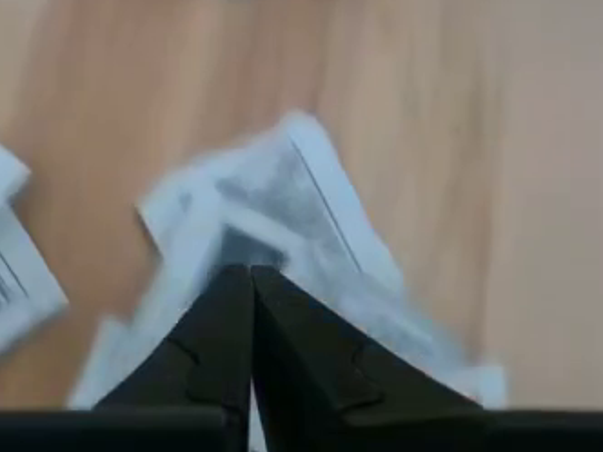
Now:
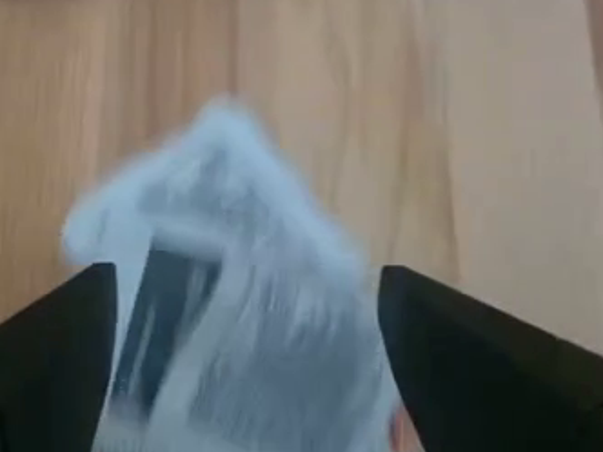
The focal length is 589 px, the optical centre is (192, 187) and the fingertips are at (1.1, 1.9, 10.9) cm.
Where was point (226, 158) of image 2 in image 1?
[298, 166]
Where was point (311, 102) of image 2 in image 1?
[380, 128]
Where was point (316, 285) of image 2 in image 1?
[360, 290]
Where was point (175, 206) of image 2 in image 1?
[249, 200]
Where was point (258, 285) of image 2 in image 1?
[312, 281]
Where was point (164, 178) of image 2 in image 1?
[242, 173]
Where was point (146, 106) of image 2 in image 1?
[234, 104]
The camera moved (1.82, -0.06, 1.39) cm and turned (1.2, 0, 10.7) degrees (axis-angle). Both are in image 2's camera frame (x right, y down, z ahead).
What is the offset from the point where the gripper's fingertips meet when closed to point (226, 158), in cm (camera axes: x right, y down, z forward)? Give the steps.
In image 1: (298, 166)
Lens distortion: small
Corrected for the turn = (298, 166) rotated by (-1.2, 0, -10.7) degrees = (293, 159)
Shift in x = 293 - 226 = 67 px
Pixels from centre = 293 - 192 = 101 px
Depth = (focal length · move right - pixels from centre · move ahead) / shift = (589 · 1.82 - 101 · 1.39) / 67 = (1071.98 - 140.39) / 67 = 931.59 / 67 = 13.9 cm
Right of the camera = (x - centre x) · depth / focal length = (226 - 192) · 13.9 / 589 = 0.8 cm
Down from the camera = (y - centre y) · depth / focal length = (158 - 187) · 13.9 / 589 = -0.7 cm
Offset = (right, down, depth) - fingertips = (0.8, -0.7, 13.9) - (1.1, 1.9, 10.9) = (-0.3, -2.6, 3.0) cm
Would closing now pinch that exact spot? no
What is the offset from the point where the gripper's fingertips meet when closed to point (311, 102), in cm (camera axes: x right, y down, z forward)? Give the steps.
In image 1: (380, 128)
Lens distortion: small
Corrected for the turn = (380, 128) rotated by (-1.2, 0, -10.7) degrees = (366, 107)
Shift in x = 366 - 311 = 55 px
Pixels from centre = 366 - 192 = 174 px
Depth = (focal length · move right - pixels from centre · move ahead) / shift = (589 · 1.82 - 174 · 1.39) / 55 = (1071.98 - 241.86) / 55 = 830.12 / 55 = 15.1 cm
Right of the camera = (x - centre x) · depth / focal length = (311 - 192) · 15.1 / 589 = 3.1 cm
Down from the camera = (y - centre y) · depth / focal length = (102 - 187) · 15.1 / 589 = -2.2 cm
Offset = (right, down, depth) - fingertips = (3.1, -2.2, 15.1) - (1.1, 1.9, 10.9) = (2.0, -4.1, 4.2) cm
Would closing now pinch that exact spot? no
